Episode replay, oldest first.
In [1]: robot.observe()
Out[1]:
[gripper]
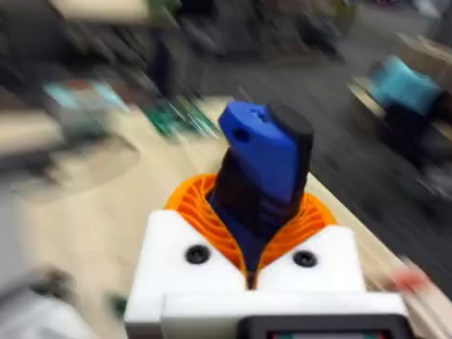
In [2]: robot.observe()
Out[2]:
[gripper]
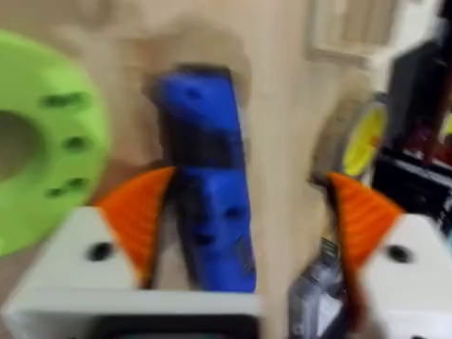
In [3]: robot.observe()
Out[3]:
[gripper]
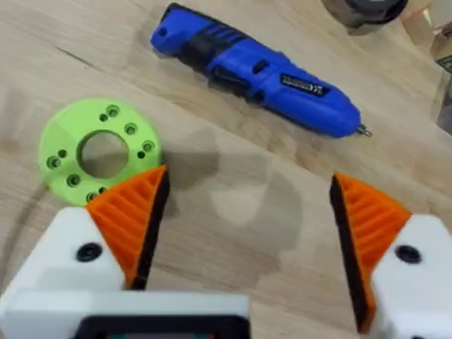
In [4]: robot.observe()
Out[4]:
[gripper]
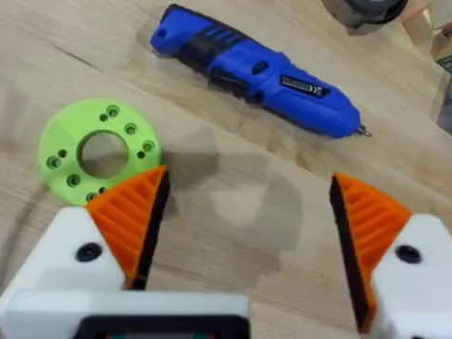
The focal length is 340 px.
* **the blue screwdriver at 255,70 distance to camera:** 0.9 ft
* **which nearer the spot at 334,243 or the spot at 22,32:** the spot at 22,32
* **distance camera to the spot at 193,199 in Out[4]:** 1.0 ft
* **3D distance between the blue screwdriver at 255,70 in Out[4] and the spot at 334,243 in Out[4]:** 0.6 ft
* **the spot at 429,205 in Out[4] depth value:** 1.3 ft
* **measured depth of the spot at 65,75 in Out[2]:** 0.4 ft
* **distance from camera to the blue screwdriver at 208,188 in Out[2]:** 0.6 ft
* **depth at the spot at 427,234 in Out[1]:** 7.0 ft
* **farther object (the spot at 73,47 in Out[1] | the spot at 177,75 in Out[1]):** the spot at 177,75 in Out[1]
